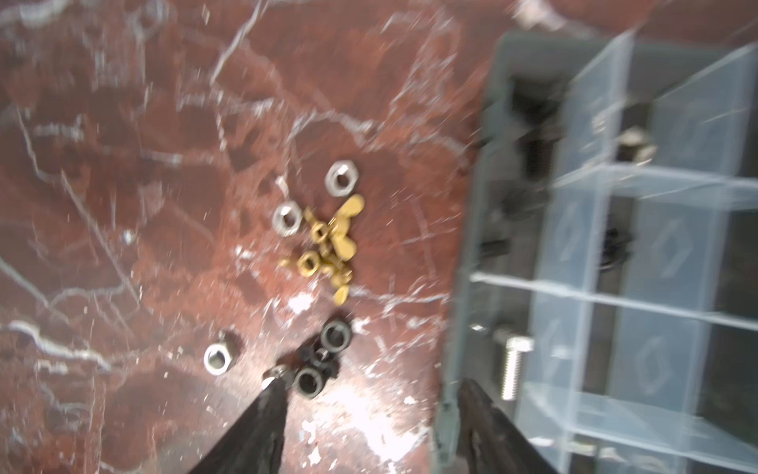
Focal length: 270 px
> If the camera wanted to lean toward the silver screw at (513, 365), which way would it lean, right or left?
right
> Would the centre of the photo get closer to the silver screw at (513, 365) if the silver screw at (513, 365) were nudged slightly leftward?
yes
